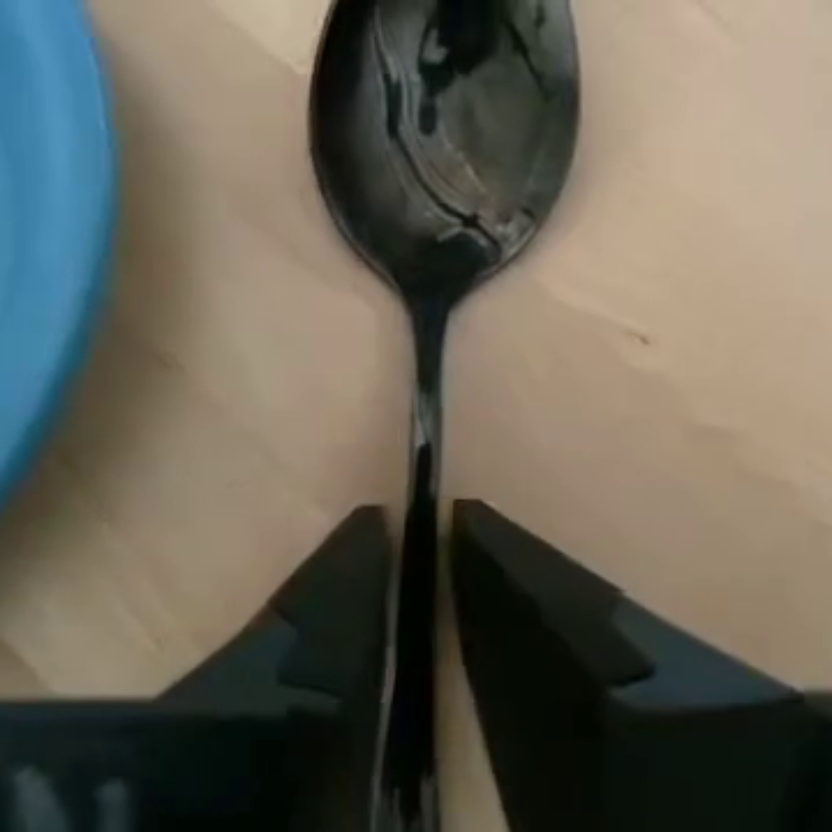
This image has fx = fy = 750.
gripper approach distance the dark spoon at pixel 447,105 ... 0.007 m
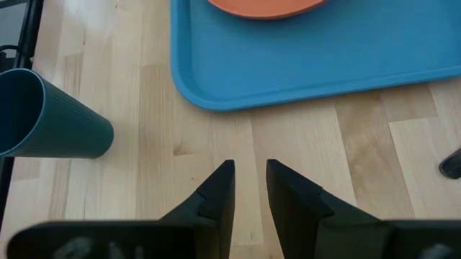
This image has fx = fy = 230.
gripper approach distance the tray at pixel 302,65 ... 0.181 m
